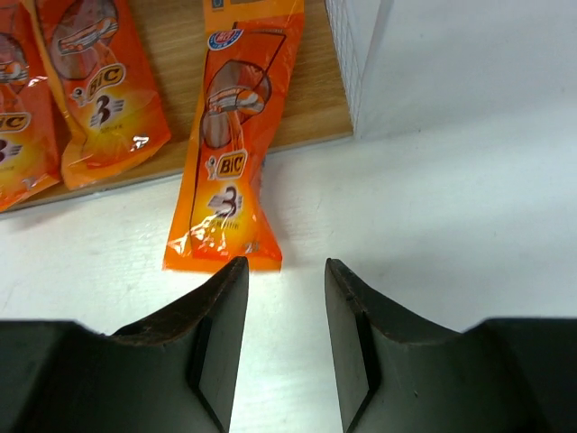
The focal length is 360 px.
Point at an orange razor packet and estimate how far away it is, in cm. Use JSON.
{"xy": [105, 90], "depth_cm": 22.4}
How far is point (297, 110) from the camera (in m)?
0.23
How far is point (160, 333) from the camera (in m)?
0.07
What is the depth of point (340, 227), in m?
0.23
